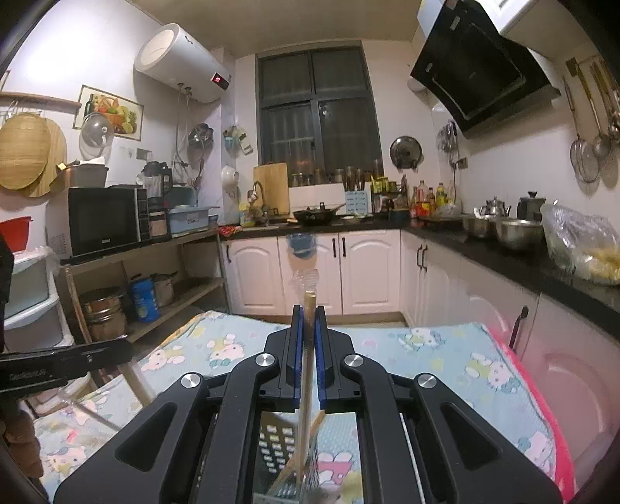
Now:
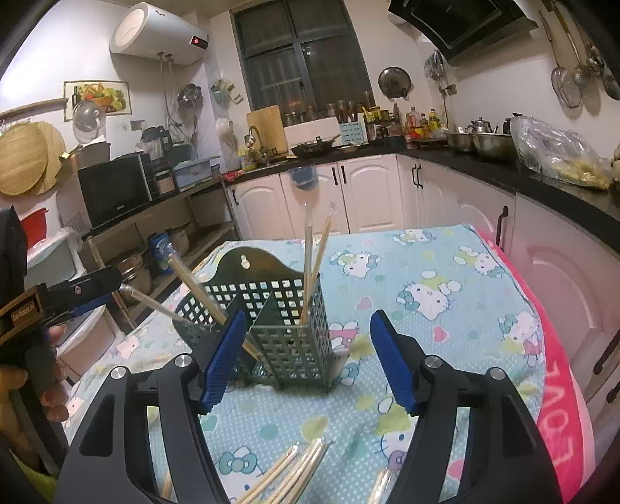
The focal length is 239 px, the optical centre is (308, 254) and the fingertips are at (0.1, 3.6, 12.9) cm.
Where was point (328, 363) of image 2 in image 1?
[313, 500]
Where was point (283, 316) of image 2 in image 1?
[267, 464]
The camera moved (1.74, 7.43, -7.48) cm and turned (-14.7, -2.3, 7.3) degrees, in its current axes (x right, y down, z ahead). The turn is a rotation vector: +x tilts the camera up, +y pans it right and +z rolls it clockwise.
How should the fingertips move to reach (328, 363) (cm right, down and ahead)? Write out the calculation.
In image 1: (313, 500)
Lens distortion: too large to triangulate
Depth ~ 26.8 cm
Right of the camera ~ 2.5 cm
Down from the camera ~ 13.2 cm
Offset = (right, down, depth) - fingertips = (2.5, 13.2, 26.8) - (0.1, 3.6, 12.9) = (2.4, 9.6, 13.9) cm
Between the fingers? no
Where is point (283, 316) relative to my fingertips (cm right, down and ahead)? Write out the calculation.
In image 1: (267, 464)
Lens distortion: too large to triangulate
Depth ~ 29.6 cm
Right of the camera ~ -3.2 cm
Down from the camera ~ 7.9 cm
Offset = (right, down, depth) - fingertips = (-3.2, 7.9, 29.6) - (0.1, 3.6, 12.9) = (-3.3, 4.3, 16.7) cm
Between the fingers? no
